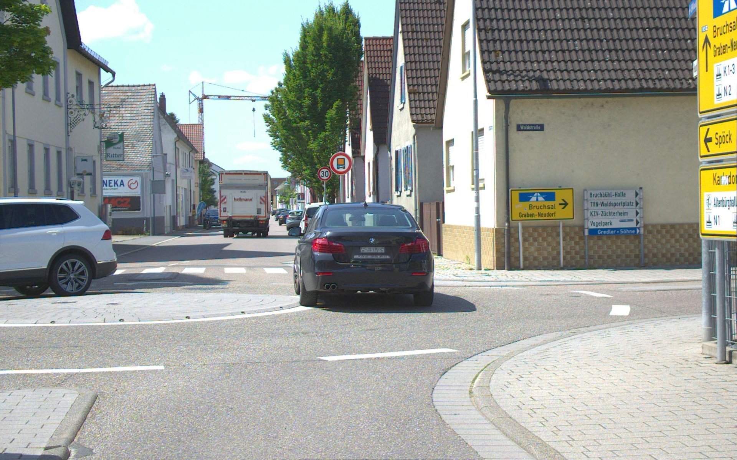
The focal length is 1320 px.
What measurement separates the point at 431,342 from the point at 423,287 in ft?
10.4

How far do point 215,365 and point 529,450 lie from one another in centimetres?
489

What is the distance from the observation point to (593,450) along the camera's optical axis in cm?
812

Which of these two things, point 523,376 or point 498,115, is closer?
point 523,376

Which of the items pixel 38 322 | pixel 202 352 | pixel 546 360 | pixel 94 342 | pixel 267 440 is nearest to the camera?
pixel 267 440

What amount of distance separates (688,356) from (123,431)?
588 centimetres

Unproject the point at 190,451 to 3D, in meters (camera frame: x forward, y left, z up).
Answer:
(8.07, 1.08, -1.38)

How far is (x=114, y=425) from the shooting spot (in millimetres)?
9110

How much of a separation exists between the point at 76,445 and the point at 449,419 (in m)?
2.67

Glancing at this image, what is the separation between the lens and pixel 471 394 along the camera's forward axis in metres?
10.7

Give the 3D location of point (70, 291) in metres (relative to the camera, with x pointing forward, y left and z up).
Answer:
(21.55, 4.85, -1.07)

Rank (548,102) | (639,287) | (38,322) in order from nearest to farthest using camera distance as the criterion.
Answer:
1. (38,322)
2. (639,287)
3. (548,102)

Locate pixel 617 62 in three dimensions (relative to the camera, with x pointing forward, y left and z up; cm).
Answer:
(2867, -547, 354)

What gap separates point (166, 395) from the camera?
1041 cm

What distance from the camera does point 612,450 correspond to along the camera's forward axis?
8.10 metres

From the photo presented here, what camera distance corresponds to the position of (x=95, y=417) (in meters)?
9.36

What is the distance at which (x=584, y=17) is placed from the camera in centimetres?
2981

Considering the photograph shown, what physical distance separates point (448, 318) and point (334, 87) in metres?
38.3

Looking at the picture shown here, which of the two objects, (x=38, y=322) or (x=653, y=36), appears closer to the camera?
(x=38, y=322)

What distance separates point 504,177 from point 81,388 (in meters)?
18.6

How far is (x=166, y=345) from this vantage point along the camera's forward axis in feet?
45.9

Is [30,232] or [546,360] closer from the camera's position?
[546,360]

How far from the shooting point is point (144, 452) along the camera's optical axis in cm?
802
